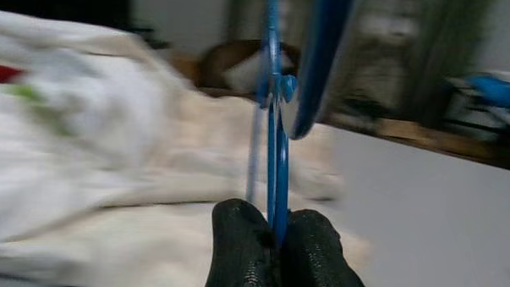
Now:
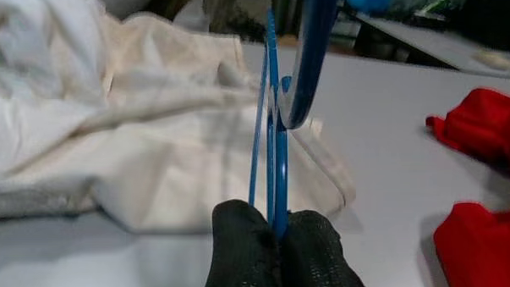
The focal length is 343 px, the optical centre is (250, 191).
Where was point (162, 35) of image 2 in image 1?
[241, 118]
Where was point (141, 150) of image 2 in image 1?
[145, 238]
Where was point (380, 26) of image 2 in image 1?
out of view
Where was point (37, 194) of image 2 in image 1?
[29, 264]
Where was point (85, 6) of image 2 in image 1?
[154, 94]
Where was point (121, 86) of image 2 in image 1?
[174, 164]
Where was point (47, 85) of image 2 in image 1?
[100, 159]
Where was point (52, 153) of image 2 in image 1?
[68, 224]
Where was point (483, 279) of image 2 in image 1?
out of view
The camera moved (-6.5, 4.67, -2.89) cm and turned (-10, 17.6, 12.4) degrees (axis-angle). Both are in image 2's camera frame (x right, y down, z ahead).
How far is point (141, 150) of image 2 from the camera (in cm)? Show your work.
Match in image 1: (145, 238)
Lens distortion: small
With the camera's turn undone = (145, 238) rotated by (10, -17.6, -12.4) degrees = (25, 217)
Shift in x = 25 − 141 = -116 px
Pixels from centre = 25 − 250 = -225 px
Depth = (focal length × move right − pixels from centre × move ahead) ÷ shift = (343 × (-6.5) − (-225) × (-2.89)) ÷ (-116) = (-2229.5 − 650.25) ÷ (-116) = -2879.75 ÷ (-116) = 24.8 cm
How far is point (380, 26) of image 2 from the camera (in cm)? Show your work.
Match in image 1: out of view, so can't triangulate
Depth ≈ 116.2 cm
